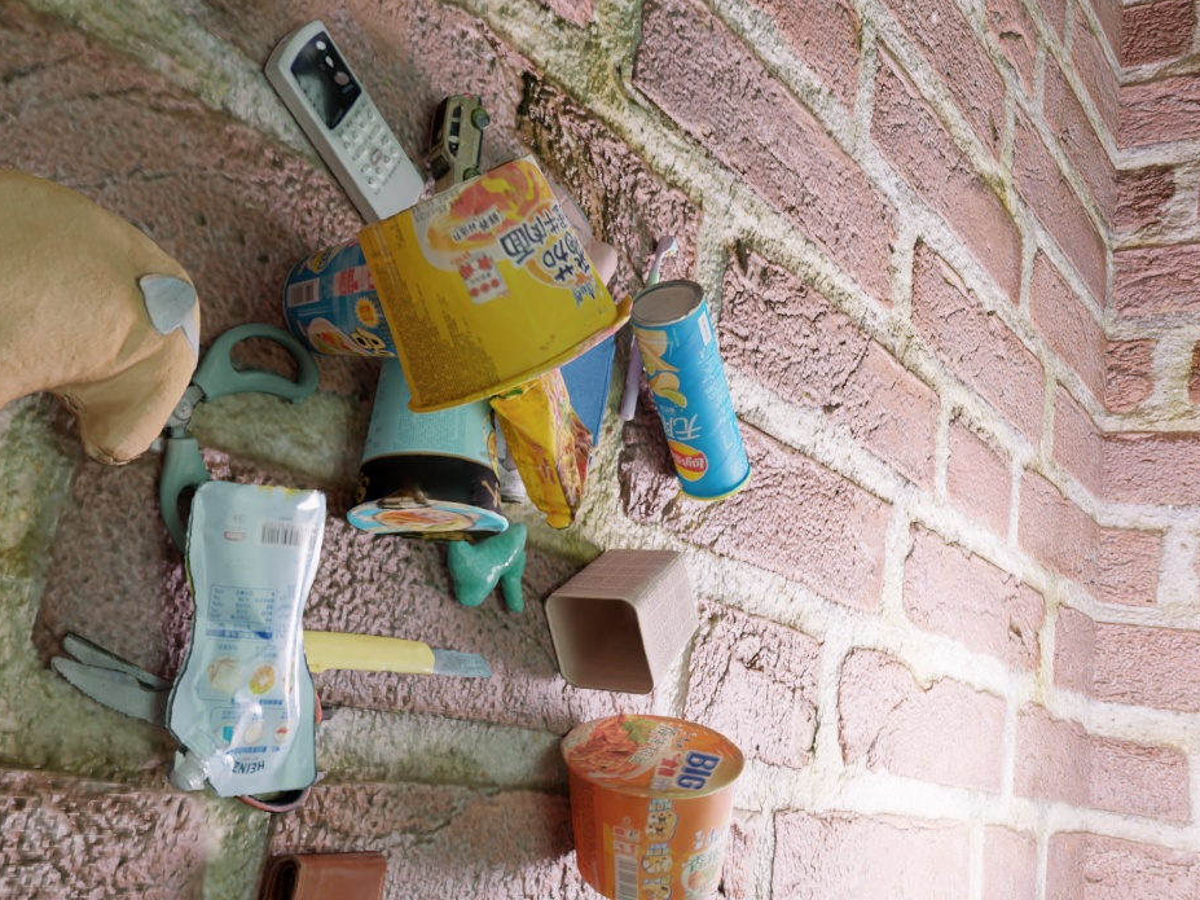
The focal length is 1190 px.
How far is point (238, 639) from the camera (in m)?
0.707
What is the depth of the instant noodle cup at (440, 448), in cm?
83.1
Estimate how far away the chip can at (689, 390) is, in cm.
110.1
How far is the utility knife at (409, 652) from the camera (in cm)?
85.3
